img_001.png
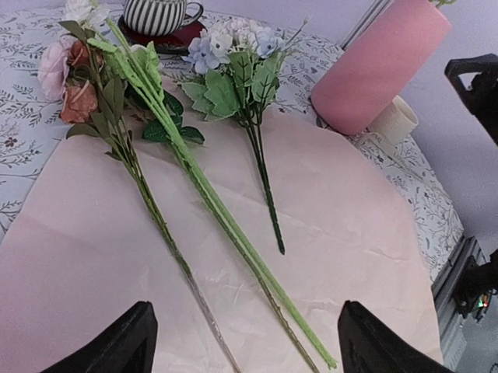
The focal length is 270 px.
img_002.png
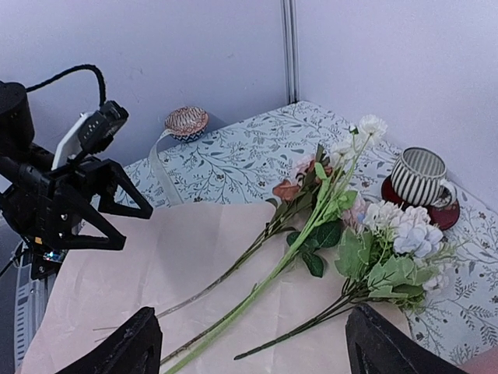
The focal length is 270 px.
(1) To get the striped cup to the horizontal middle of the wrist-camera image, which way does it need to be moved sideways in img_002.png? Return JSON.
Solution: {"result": "left"}
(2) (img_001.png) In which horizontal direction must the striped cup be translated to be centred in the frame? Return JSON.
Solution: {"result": "right"}
